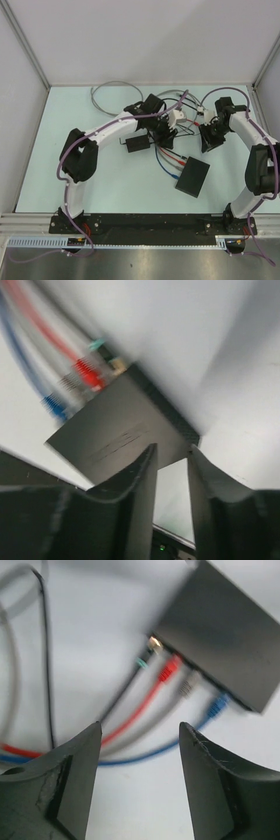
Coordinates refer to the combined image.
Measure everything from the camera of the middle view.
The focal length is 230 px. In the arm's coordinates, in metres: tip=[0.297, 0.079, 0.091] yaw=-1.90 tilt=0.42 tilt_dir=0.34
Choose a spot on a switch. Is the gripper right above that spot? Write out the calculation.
Switch: at (116, 435)
Spot straight below the gripper: (194, 392)
Error right in the image: about -0.077 m
Error up in the image: about -0.047 m
Image right, in the arm's axes = (cos(yaw), sin(yaw)) = (cos(-1.90), sin(-1.90)) = (-0.323, -0.946)
Image up, in the arm's axes = (-sin(yaw), cos(yaw)) = (0.946, -0.323)
Move = error right * image right + error up * image up = -0.077 * (-0.323, -0.946) + (-0.047) * (0.946, -0.323) = (-0.020, 0.088) m
Target = tip + move = (0.297, 0.079) + (-0.020, 0.088) = (0.277, 0.167) m
Length of the move = sqrt((-0.020)^2 + 0.088^2) = 0.090 m
Lined up (within 0.02 m)? 0.090 >= 0.02, so no
